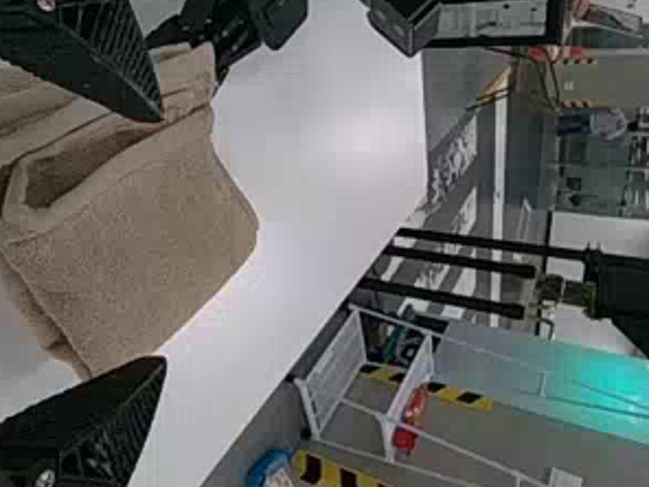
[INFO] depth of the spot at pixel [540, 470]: 2.01 m
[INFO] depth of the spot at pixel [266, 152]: 0.51 m
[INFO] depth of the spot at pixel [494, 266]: 2.46 m
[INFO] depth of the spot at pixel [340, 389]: 2.46 m
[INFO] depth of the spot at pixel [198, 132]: 0.37 m
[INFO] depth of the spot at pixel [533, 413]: 2.25 m
